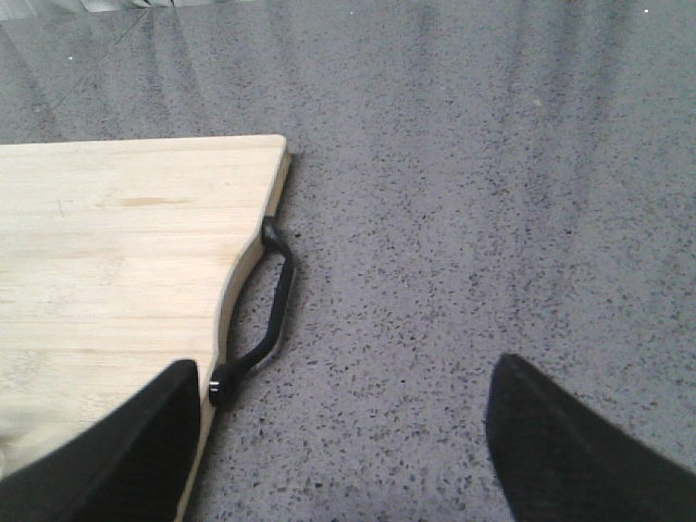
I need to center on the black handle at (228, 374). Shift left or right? left
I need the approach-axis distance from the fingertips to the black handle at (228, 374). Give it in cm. 9.4 centimeters
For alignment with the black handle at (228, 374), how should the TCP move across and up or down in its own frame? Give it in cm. left by 5.1 centimeters; down by 5.7 centimeters
